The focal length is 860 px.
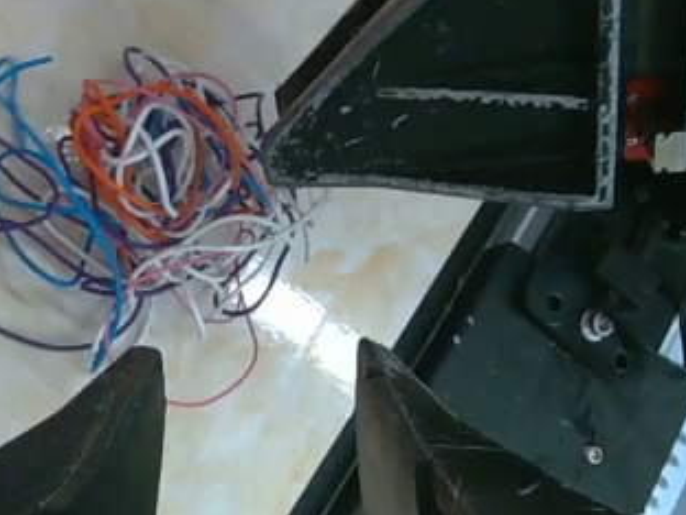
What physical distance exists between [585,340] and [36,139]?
0.23 meters

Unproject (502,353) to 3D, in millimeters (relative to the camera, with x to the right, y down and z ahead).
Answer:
(63, 38, 354)

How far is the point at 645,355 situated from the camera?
14.80 inches

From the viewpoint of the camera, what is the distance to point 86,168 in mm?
282

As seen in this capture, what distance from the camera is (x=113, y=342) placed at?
0.946 feet

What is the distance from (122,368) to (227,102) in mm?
202

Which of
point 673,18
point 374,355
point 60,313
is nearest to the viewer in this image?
point 374,355

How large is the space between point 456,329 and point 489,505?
0.873 feet

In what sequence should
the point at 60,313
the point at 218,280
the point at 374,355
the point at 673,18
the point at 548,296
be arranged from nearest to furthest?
1. the point at 374,355
2. the point at 673,18
3. the point at 60,313
4. the point at 218,280
5. the point at 548,296

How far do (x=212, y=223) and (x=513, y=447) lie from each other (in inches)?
5.99

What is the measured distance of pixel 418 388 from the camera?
12.7 centimetres

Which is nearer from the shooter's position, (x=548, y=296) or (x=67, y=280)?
(x=67, y=280)

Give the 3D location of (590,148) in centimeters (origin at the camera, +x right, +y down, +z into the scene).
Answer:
(5.1, -2.3, 18.6)

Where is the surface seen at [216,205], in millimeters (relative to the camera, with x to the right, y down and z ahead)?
(-45, -18, 302)

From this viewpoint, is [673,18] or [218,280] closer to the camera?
[673,18]

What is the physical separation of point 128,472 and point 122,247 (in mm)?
192

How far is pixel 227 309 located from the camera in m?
0.31

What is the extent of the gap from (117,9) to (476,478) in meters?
0.26

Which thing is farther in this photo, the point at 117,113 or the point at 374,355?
the point at 117,113

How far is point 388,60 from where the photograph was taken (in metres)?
0.19

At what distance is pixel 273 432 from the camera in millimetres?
311

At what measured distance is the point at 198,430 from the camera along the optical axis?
299mm

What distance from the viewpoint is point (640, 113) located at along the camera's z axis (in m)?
0.19
